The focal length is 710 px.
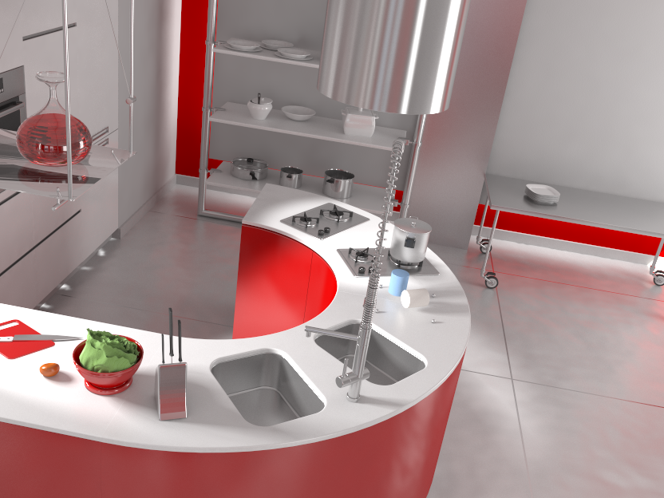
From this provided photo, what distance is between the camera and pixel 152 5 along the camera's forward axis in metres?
5.20

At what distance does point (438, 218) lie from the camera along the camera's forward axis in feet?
19.4

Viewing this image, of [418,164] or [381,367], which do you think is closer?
[381,367]

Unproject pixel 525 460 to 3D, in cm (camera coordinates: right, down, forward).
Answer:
(100, 110, 368)

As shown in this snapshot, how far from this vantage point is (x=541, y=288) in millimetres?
5527

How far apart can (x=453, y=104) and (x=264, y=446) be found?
12.8ft

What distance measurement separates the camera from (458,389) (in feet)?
13.7

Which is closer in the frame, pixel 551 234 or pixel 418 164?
pixel 418 164

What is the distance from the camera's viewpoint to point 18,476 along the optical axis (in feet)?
7.50

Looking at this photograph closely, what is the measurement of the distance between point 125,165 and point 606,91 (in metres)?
3.66

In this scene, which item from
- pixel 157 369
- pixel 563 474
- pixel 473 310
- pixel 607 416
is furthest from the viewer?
pixel 473 310

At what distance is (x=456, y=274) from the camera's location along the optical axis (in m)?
5.56

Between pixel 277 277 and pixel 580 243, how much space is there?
11.3 feet

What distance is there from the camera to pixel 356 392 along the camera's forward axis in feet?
8.13

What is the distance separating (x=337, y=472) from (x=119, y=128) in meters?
3.39

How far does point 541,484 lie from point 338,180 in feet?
9.08

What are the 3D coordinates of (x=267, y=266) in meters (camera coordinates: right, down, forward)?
(-0.35, 0.09, 3.85)

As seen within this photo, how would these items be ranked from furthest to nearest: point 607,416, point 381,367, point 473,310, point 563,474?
point 473,310 > point 607,416 > point 563,474 > point 381,367

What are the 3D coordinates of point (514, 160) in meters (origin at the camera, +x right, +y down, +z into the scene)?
(1.46, -0.71, 5.71)

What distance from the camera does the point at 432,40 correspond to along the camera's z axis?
3043 mm

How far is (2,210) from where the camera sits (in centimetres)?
364

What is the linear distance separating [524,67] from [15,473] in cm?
452

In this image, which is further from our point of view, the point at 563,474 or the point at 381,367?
the point at 563,474
